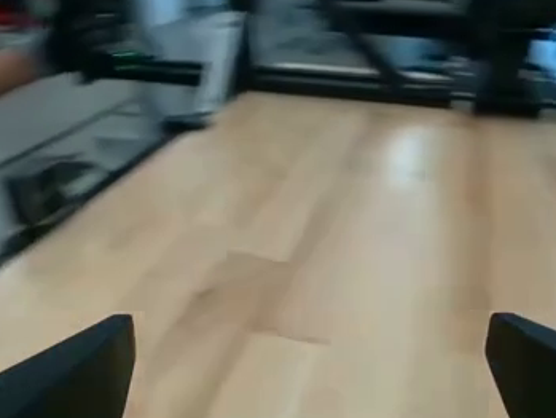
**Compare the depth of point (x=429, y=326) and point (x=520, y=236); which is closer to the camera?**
Point (x=429, y=326)

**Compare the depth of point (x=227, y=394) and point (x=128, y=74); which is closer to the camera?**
Point (x=227, y=394)

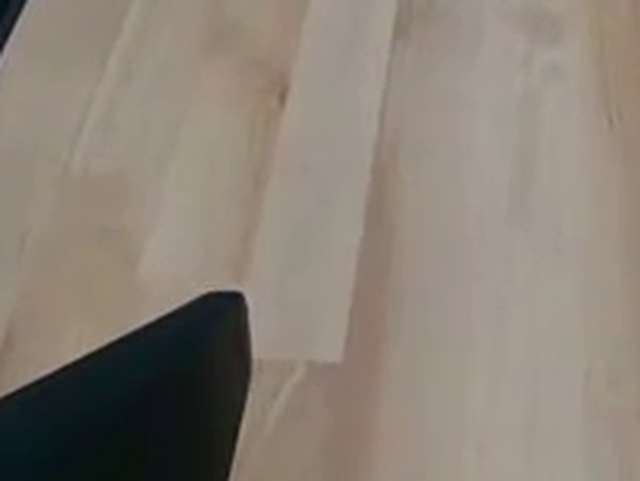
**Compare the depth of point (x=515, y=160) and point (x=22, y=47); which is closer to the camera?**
Point (x=515, y=160)

